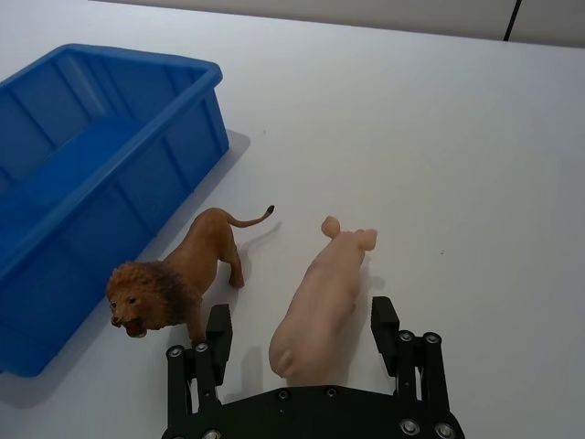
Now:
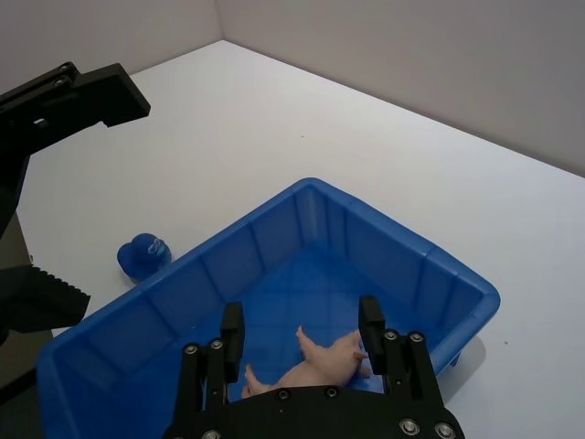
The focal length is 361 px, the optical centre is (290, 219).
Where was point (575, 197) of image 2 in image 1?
[311, 32]
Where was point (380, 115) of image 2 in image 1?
[158, 17]
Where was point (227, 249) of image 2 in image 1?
out of view
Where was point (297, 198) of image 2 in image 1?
[60, 68]
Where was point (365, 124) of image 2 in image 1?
[144, 27]
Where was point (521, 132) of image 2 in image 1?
out of view
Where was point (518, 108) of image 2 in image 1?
out of view
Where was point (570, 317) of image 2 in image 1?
[308, 102]
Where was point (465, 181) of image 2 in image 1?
[232, 44]
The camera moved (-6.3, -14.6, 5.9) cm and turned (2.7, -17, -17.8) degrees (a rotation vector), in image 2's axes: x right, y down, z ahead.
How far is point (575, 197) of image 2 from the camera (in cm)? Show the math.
In image 1: (311, 32)
Lens distortion: small
Corrected for the turn = (311, 32) rotated by (-2.7, 17, 17.8) degrees = (480, 71)
Shift in y = 71 − 197 = -126 px
Pixels from centre = 71 − 219 = -148 px
Depth = (focal length × move down − pixels from centre × move ahead) / shift = (361 × (-14.6) − (-148) × 5.9) / (-126) = (-5270.6 − (-873.2)) / (-126) = -4397.4 / (-126) = 34.9 cm
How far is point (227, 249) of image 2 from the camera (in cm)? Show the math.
In image 1: out of view, so can't triangulate
Depth by eye ≈ 28.6 cm
